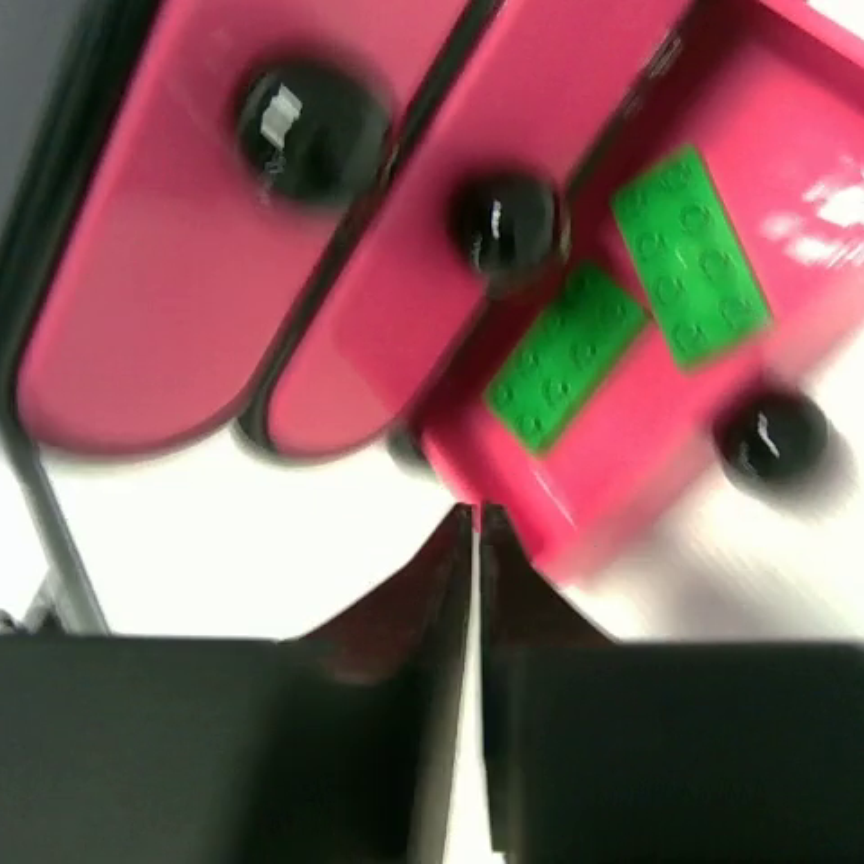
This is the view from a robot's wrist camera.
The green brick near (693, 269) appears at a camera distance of 216 millimeters.
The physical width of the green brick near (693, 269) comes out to 30 millimeters.
